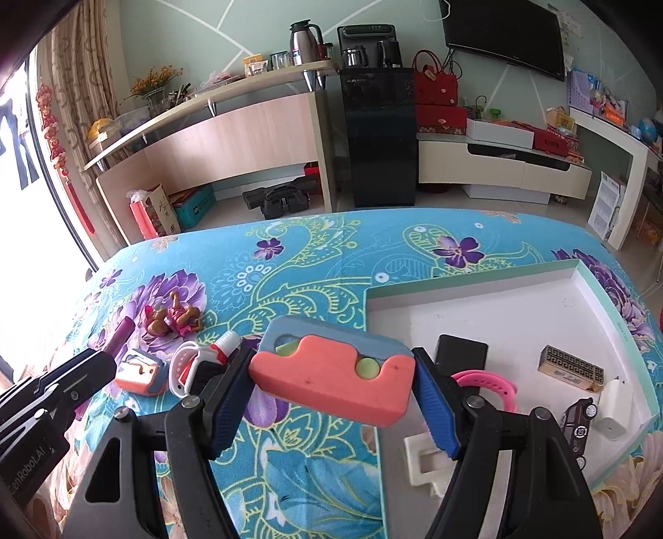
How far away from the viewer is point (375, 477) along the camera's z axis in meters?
0.138

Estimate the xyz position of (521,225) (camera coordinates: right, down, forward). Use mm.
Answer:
(292, -91, 300)

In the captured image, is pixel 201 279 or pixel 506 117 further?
pixel 506 117

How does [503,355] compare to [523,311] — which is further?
[523,311]

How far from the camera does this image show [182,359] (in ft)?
0.679

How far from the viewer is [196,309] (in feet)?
0.885

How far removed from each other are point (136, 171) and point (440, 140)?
5.732 ft

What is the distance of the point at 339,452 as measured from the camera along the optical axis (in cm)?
15.6

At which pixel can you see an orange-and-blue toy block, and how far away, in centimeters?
[332, 373], 9.8 centimeters

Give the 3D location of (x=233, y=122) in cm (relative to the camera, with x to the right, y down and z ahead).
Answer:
(-52.7, -88.6, 110.1)

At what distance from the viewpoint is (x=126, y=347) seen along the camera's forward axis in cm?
24.7

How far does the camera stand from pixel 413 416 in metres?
0.165

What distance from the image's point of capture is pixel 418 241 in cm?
30.5

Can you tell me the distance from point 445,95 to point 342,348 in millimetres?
1472

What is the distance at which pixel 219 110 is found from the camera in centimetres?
118.9

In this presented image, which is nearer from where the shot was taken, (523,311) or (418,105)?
(523,311)

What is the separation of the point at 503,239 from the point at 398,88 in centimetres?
93.9

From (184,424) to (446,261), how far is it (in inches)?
11.51
